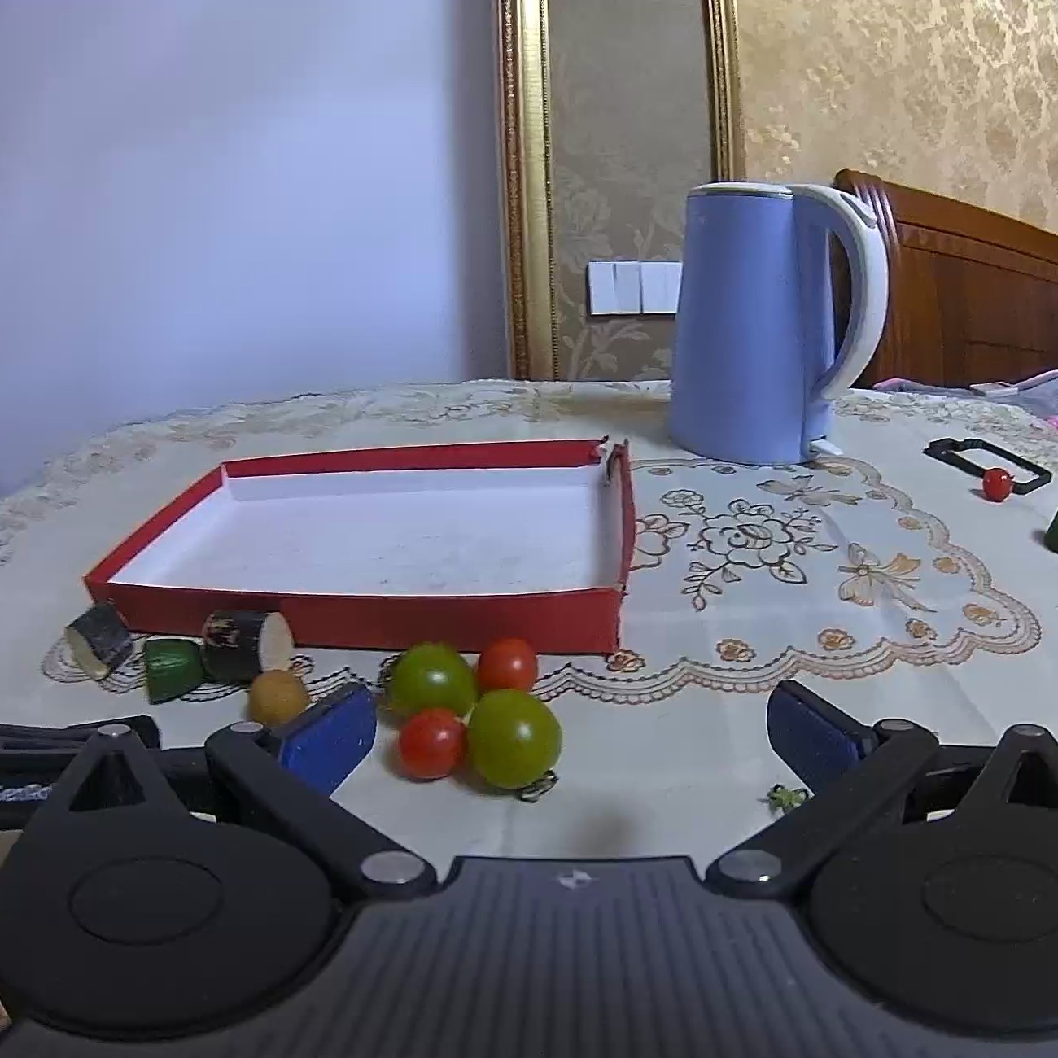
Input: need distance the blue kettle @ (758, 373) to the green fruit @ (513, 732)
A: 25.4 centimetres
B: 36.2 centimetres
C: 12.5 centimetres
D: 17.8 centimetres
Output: B
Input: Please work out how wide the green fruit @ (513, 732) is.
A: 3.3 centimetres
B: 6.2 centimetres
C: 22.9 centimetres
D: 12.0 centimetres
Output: A
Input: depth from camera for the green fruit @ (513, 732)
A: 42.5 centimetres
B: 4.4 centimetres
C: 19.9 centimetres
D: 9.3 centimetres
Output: C
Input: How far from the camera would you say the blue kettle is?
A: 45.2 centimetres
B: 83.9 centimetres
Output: A
